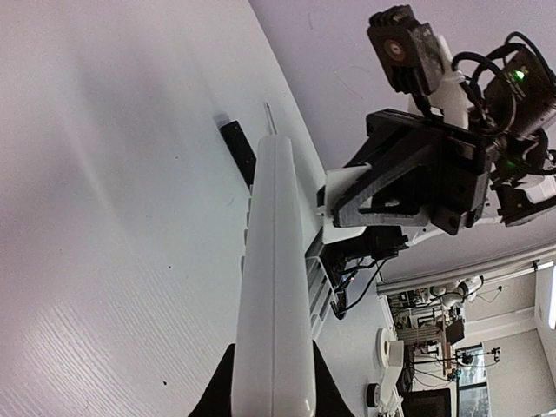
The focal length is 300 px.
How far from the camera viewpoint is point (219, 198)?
0.359 metres

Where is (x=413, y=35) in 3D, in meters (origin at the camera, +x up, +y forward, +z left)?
(0.091, 0.130, -0.077)

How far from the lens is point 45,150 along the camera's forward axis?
0.187 m

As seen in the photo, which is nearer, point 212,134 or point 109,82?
point 109,82

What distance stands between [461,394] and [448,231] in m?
5.970

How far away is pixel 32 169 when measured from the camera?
0.575ft

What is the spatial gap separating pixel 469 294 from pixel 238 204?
6.623 feet

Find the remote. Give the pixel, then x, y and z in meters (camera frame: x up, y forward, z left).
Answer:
(238, 149), at (0.073, 0.402, 0.044)

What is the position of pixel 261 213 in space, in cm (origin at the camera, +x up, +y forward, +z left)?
(-0.3, 9.0, 0.3)

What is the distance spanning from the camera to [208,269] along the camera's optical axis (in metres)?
0.312

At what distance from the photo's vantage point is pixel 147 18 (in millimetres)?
318

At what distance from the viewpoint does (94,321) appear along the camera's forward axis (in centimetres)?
18.9

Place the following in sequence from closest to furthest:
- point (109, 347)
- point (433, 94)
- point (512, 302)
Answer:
1. point (433, 94)
2. point (109, 347)
3. point (512, 302)

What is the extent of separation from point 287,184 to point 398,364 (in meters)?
0.843

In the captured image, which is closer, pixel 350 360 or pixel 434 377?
pixel 350 360

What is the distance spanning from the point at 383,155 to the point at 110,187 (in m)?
0.221

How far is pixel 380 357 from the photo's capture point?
2.245ft

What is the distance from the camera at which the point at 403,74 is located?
0.514 feet
